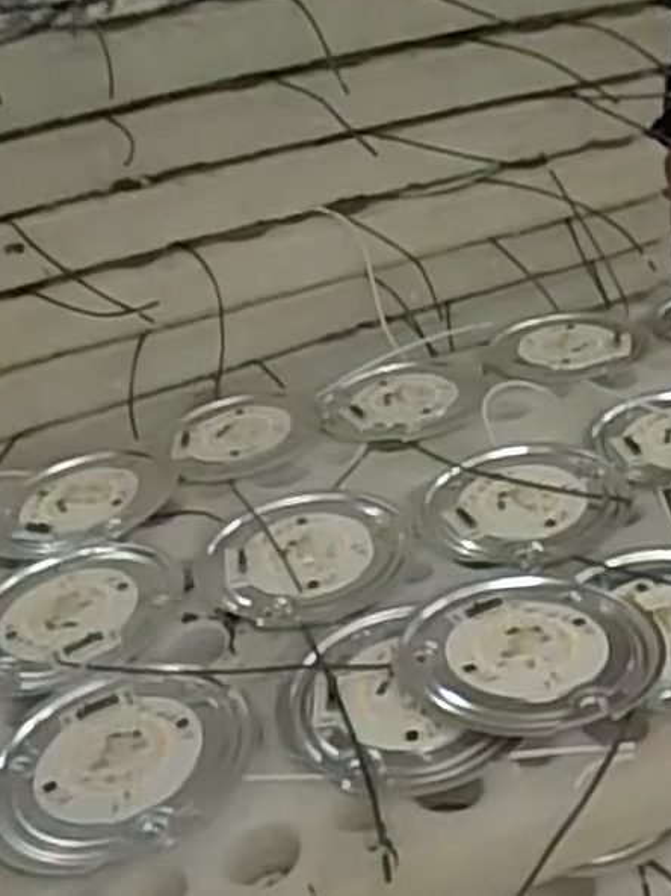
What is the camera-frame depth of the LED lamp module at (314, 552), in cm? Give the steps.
Opposite edges: (195, 576), (407, 541)
True span across the line of sight ≈ 10.4 cm
Span in the image = sqrt((407 - 195)^2 + (576 - 541)^2) = 215 px
Focal length ≈ 1090 px
Distance from the camera = focal length * true span / span in the image = 1090 * 10.4 / 215 = 52.7 cm
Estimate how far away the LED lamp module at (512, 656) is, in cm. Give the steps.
Opposite edges: (392, 659), (666, 659)
True span across the line of sight ≈ 11.1 cm
Span in the image = 666 - 392 = 274 px
Distance from the camera = focal length * true span / span in the image = 1090 * 11.1 / 274 = 44.2 cm
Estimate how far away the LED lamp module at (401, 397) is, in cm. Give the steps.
Opposite edges: (319, 404), (480, 399)
True span across the line of sight ≈ 9.7 cm
Span in the image = sqrt((480 - 319)^2 + (404 - 399)^2) = 161 px
Distance from the camera = focal length * true span / span in the image = 1090 * 9.7 / 161 = 65.7 cm
